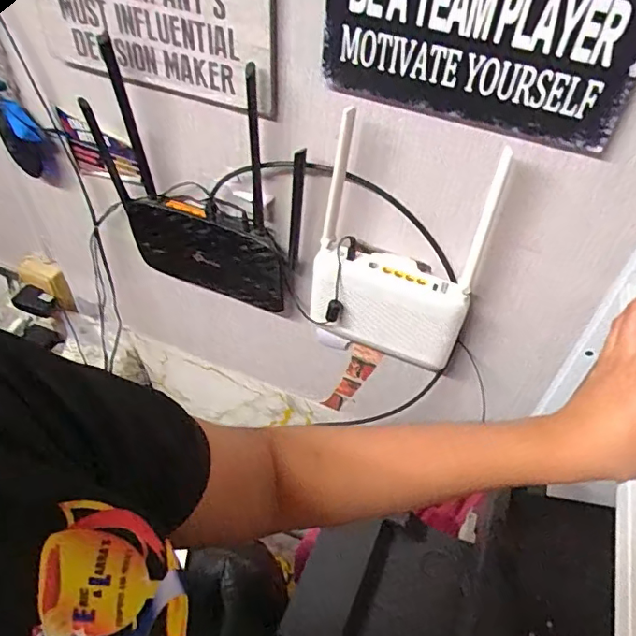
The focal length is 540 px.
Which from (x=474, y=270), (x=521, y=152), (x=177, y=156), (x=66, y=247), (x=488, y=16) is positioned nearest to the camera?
(x=488, y=16)

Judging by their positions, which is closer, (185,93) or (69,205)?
(185,93)

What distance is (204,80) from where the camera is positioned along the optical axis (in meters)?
0.60

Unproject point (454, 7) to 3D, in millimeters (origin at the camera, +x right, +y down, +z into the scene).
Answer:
(110, -252, 434)

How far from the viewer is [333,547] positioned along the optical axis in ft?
2.29

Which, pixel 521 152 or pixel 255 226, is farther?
pixel 255 226

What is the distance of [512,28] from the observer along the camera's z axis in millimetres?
427

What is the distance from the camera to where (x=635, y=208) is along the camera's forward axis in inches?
19.34

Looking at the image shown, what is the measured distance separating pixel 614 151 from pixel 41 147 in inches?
29.85

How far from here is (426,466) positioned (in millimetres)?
384

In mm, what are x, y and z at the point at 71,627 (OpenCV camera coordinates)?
(-91, 114, 198)

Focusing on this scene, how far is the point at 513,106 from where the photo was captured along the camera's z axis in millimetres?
464

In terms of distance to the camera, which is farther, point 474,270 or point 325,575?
point 325,575

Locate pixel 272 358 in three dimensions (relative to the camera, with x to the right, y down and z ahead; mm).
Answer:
(-79, 71, 936)

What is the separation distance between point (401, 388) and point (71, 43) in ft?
2.04

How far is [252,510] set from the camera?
0.39m

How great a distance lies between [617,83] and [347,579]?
2.000 feet

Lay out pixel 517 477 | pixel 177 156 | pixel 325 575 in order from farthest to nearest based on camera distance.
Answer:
pixel 177 156 > pixel 325 575 > pixel 517 477

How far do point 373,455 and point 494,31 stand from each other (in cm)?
34.9

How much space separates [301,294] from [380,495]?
384mm

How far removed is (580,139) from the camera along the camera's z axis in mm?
457

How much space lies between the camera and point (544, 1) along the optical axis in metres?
0.41

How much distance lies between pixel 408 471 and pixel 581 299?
0.32m
